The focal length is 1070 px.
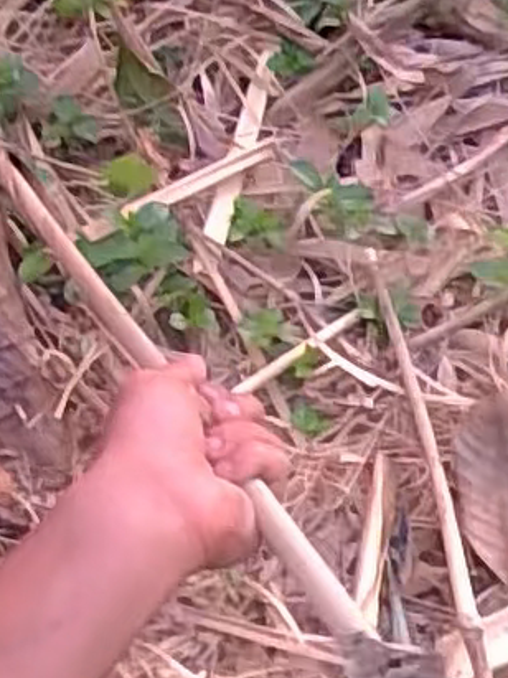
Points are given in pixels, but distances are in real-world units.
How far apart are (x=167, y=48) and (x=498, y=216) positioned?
0.412 metres

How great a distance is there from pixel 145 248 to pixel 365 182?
0.849 feet

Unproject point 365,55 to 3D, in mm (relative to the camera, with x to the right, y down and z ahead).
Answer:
(120, -306, 1151)

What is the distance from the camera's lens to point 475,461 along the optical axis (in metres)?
0.852

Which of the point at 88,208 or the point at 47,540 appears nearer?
the point at 47,540

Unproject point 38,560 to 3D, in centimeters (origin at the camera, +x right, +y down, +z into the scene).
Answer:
(-8.3, 8.5, 41.8)

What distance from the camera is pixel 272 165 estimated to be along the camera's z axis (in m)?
1.058

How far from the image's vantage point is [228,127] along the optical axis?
1117 mm

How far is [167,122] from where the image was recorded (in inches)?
41.89

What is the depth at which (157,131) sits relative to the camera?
106.8 centimetres

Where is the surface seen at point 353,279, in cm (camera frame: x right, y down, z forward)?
(9.2, -5.5, 99.0)

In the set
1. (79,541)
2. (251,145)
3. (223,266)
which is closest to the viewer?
(79,541)

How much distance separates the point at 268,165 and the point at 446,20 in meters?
0.318

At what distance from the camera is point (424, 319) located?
97.7 cm

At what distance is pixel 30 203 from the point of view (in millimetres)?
750

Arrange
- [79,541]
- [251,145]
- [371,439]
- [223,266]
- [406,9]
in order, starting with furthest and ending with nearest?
[406,9] > [251,145] > [223,266] > [371,439] > [79,541]

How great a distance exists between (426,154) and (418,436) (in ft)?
1.138

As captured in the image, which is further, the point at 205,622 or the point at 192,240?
the point at 192,240

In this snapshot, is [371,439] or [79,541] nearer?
[79,541]

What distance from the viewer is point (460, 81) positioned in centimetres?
113.2

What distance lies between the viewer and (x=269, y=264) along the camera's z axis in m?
0.999

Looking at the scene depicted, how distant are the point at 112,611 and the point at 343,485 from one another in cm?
44.8

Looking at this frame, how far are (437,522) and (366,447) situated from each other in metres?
0.081
